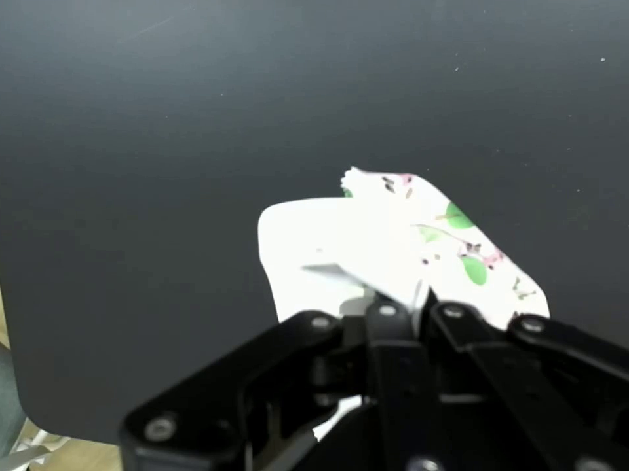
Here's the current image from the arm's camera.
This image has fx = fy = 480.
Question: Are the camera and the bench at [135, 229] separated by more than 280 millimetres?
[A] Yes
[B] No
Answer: A

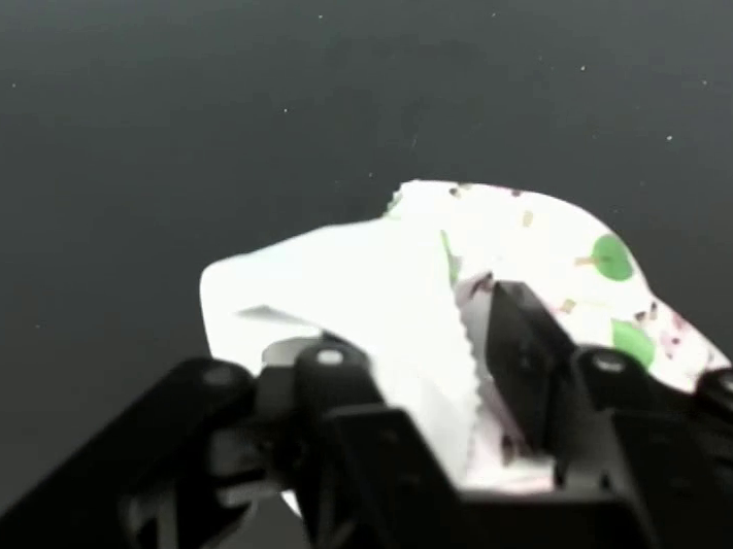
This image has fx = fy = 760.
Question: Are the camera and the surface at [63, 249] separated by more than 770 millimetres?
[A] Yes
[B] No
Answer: B

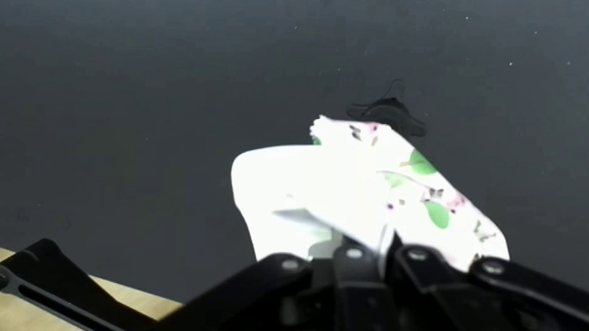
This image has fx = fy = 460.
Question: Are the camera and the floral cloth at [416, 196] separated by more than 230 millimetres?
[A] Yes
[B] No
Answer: B

